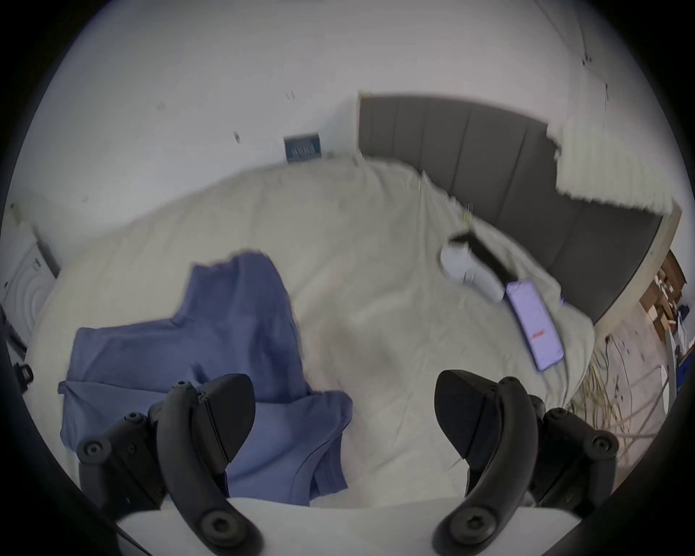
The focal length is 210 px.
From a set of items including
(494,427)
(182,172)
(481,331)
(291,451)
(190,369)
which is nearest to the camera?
(494,427)

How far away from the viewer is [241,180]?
70.1cm

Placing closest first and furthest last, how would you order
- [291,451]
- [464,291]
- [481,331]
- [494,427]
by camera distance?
[494,427] < [291,451] < [481,331] < [464,291]

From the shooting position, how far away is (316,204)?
0.492 meters

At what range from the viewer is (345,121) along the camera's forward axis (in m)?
0.857

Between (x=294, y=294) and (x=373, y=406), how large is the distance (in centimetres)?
19.1

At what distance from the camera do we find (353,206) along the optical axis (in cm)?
47.3

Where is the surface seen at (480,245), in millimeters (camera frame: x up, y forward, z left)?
(69, 367, -274)

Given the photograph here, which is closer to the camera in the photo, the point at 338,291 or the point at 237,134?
the point at 338,291

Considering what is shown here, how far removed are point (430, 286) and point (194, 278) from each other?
1.221 ft

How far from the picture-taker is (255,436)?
156 millimetres

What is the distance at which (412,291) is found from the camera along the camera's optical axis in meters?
0.308

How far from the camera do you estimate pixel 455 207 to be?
0.443 metres

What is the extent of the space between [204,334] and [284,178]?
1.965 ft

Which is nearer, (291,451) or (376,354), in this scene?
(291,451)

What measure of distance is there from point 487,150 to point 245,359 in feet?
1.950

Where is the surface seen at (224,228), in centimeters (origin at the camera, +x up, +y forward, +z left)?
(12.3, 44.0, 30.3)

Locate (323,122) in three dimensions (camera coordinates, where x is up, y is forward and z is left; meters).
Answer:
(0.774, 0.825, 0.123)

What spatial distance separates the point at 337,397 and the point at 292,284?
7.30 inches

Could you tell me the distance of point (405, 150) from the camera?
59.7cm

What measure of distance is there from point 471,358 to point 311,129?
1.088m

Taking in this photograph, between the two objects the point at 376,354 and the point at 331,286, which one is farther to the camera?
the point at 331,286

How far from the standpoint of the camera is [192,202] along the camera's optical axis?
60.6cm
